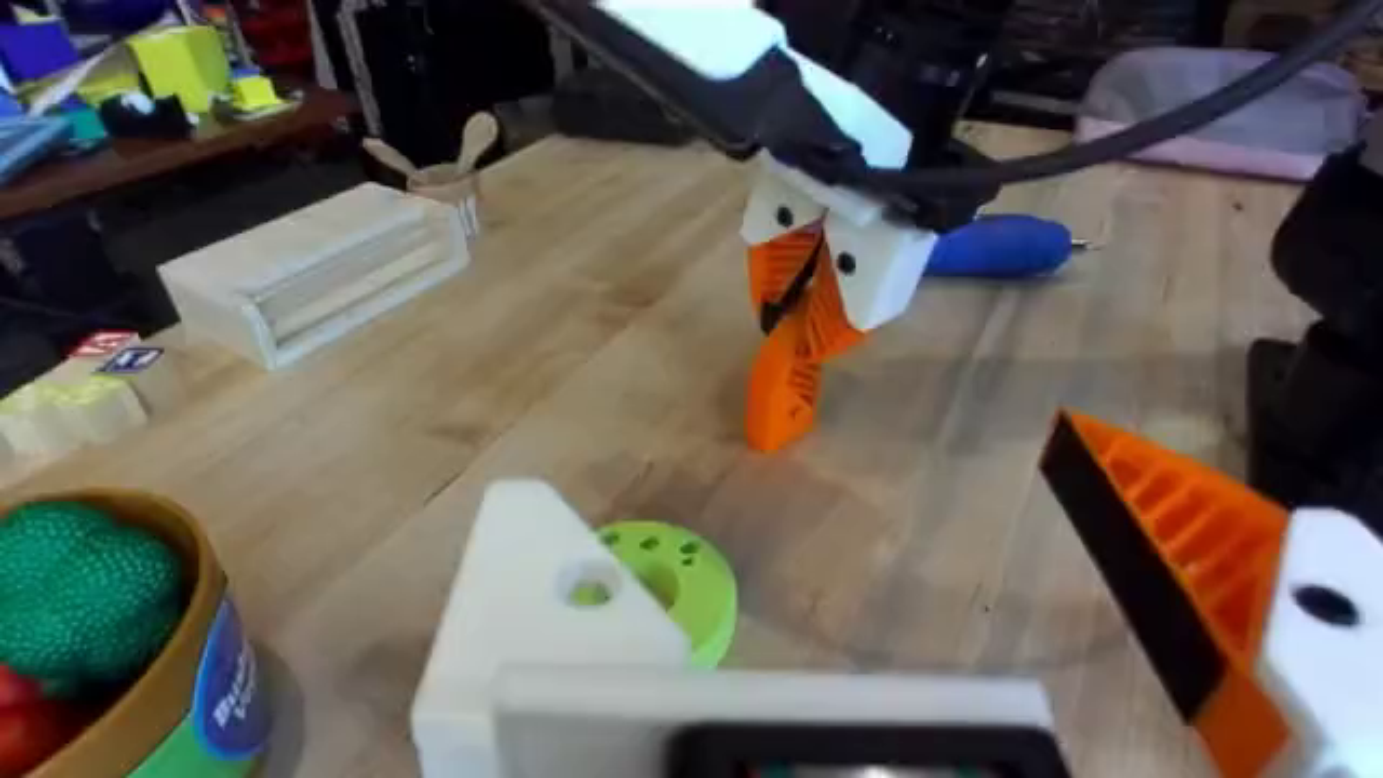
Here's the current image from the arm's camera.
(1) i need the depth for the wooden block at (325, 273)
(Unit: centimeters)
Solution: 58.5 centimeters
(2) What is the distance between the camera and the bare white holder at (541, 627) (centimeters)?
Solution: 10.4 centimeters
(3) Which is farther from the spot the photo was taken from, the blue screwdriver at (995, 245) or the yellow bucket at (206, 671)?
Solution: The blue screwdriver
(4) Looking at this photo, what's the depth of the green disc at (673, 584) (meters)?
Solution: 0.362 meters
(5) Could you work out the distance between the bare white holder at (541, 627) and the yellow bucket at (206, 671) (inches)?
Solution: 8.4 inches
